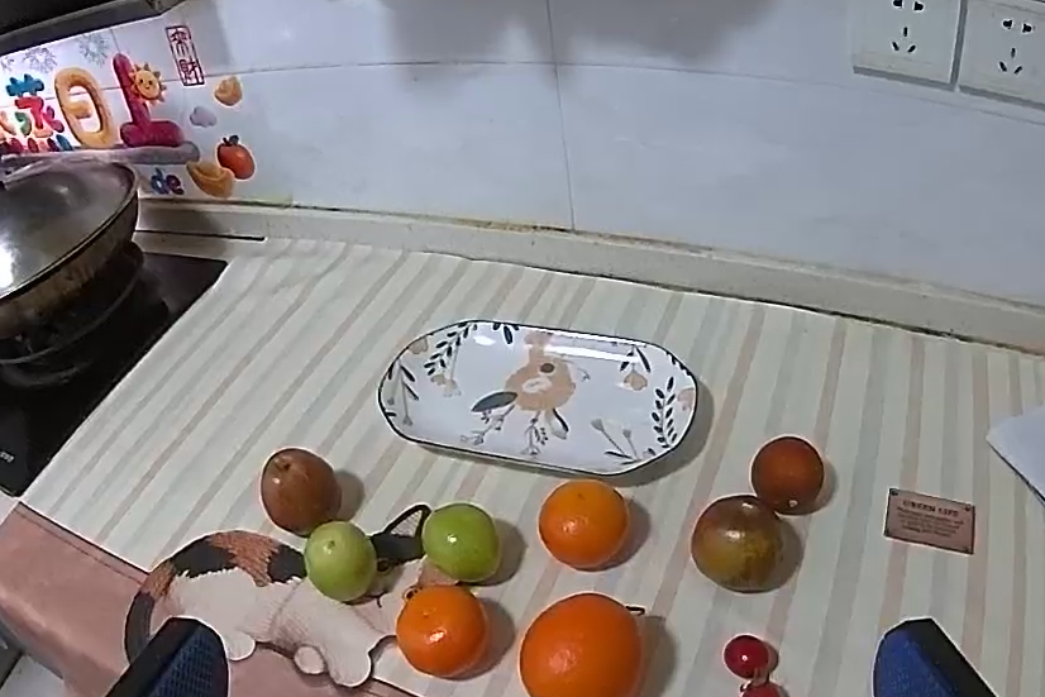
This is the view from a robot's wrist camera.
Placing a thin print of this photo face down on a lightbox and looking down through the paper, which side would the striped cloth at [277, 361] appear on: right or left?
Right.
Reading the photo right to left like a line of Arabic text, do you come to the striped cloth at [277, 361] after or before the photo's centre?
After.
